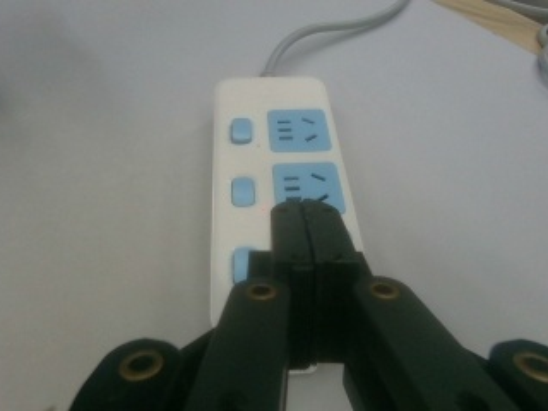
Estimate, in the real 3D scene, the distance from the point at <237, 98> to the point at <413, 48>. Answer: approx 0.179 m
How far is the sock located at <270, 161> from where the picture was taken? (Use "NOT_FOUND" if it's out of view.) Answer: NOT_FOUND
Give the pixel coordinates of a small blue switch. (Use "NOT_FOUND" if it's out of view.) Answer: <240, 131>
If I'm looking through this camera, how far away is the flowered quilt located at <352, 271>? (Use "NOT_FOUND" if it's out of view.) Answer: NOT_FOUND
